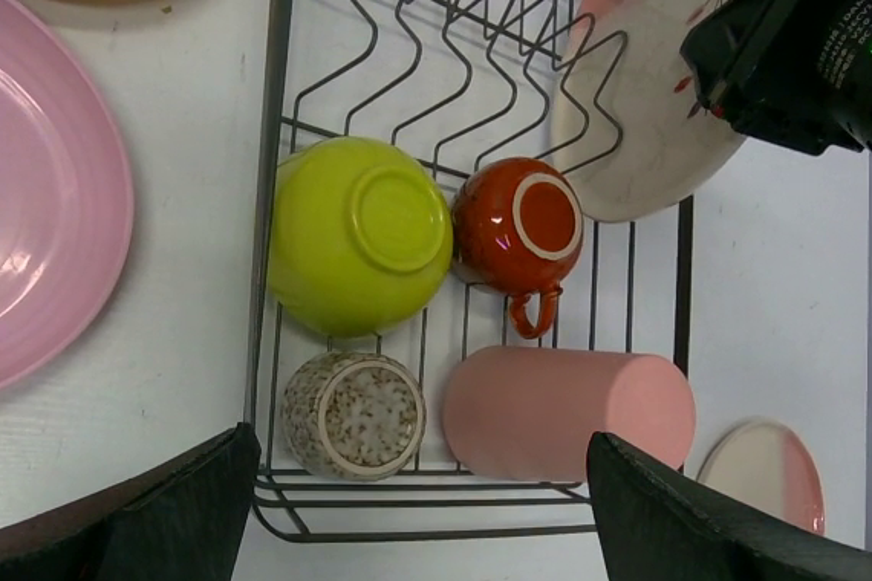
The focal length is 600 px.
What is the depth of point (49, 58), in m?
0.27
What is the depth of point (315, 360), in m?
0.32
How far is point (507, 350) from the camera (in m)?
0.36
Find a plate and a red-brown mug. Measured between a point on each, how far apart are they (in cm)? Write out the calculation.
Plate: pixel (43, 168), depth ≈ 28.0 cm
Red-brown mug: pixel (516, 210), depth ≈ 33.3 cm
Offset across the image ≈ 23.0 cm
Depth offset = 33.3 - 28.0 = 5.3 cm
Straight-line distance = √(offset across the image² + depth offset²) = √(23.0² + 5.3²) = 23.6 cm
